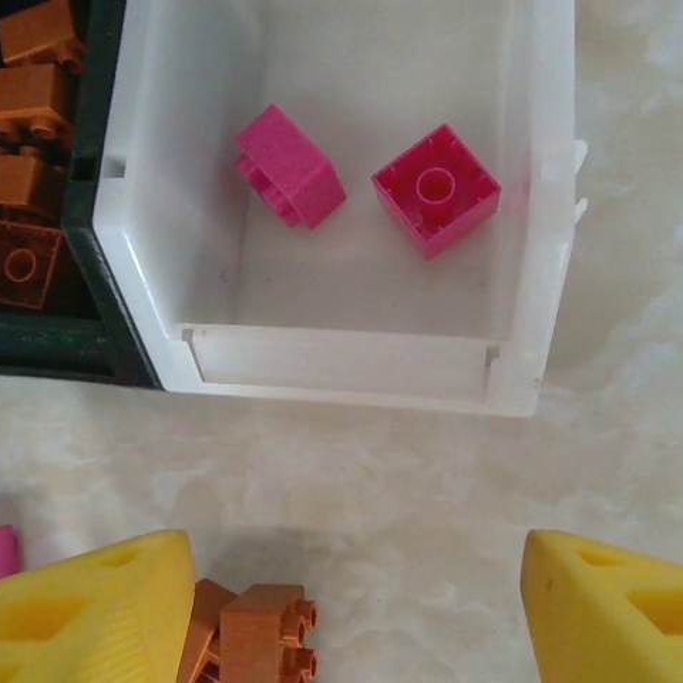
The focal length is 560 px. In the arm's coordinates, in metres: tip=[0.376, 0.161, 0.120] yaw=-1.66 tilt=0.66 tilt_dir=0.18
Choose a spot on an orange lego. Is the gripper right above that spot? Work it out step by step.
Orange lego: at (262, 633)
Where the gripper would land: (417, 500)
Gap right in the image ≈ -0.045 m
Gap up in the image ≈ -0.037 m
Image right, in the arm's axes = (cos(yaw), sin(yaw)) = (cos(-1.66), sin(-1.66)) = (-0.089, -0.996)
Image up, in the arm's axes = (-sin(yaw), cos(yaw)) = (0.996, -0.089)
Move = gap right × image right + gap up × image up = -0.045 × (-0.089, -0.996) + (-0.037) × (0.996, -0.089) = (-0.033, 0.048) m
Target = tip + move = (0.376, 0.161) + (-0.033, 0.048) = (0.343, 0.209) m
Length of the move = √((-0.033)² + 0.048²) = 0.058 m
Lined up (within 0.02 m)? 0.058 ≥ 0.02, so no
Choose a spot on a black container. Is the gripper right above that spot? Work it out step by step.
Black container: at (13, 342)
Where the gripper would land: (417, 500)
Gap right in the image ≈ -0.132 m
Gap up in the image ≈ 0.054 m
Image right, in the arm's axes = (cos(yaw), sin(yaw)) = (cos(-1.66), sin(-1.66)) = (-0.089, -0.996)
Image up, in the arm's axes = (-sin(yaw), cos(yaw)) = (0.996, -0.089)
Move = gap right × image right + gap up × image up = -0.132 × (-0.089, -0.996) + 0.054 × (0.996, -0.089) = (0.066, 0.127) m
Target = tip + move = (0.376, 0.161) + (0.066, 0.127) = (0.442, 0.288) m
Length of the move = √(0.066² + 0.127²) = 0.143 m
Lined up (within 0.02 m)? 0.143 ≥ 0.02, so no
